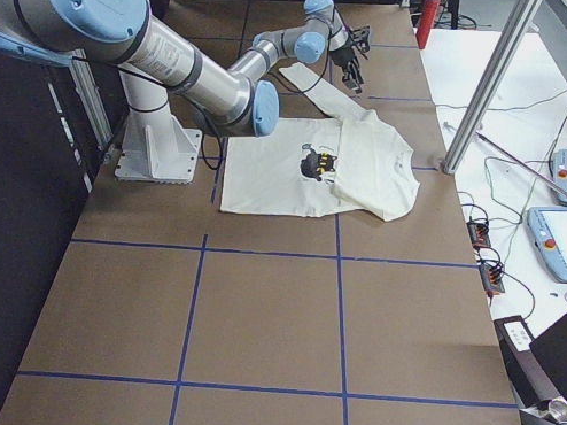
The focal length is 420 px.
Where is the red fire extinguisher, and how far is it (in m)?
(428, 14), 1.971 m
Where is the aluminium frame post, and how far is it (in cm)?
(522, 14), 101.4 cm
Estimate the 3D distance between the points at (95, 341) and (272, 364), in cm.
45.5
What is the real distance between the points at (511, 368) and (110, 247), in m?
1.149
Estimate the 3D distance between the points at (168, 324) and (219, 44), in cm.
141.4
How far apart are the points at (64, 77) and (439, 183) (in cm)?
120.6
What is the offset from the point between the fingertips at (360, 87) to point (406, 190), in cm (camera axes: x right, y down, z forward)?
14.5, 34.3, -2.1
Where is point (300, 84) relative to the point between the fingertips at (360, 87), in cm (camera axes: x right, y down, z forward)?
-17.2, -14.9, 32.3
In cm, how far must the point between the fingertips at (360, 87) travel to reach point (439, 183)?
40.9
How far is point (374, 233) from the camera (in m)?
1.291
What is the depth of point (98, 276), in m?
1.195
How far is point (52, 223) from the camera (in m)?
1.243
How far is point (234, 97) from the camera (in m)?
0.860
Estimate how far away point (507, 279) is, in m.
1.316
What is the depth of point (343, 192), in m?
1.358
